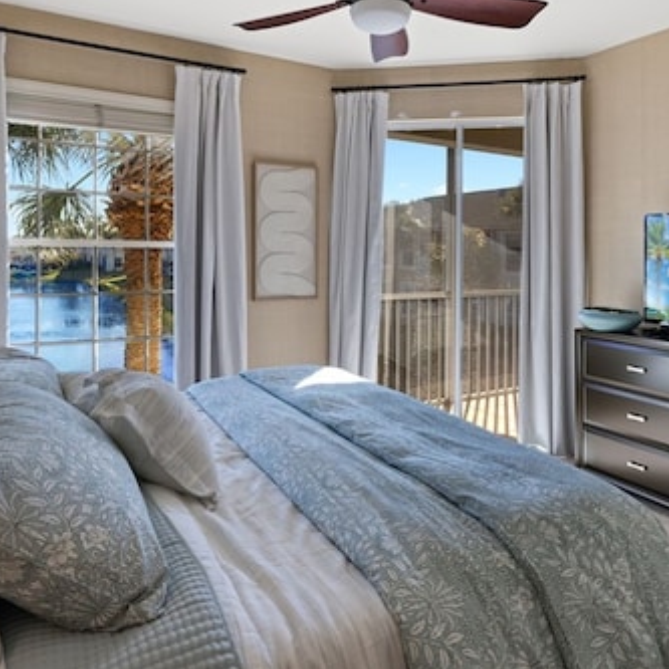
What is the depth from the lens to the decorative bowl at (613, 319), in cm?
349.0
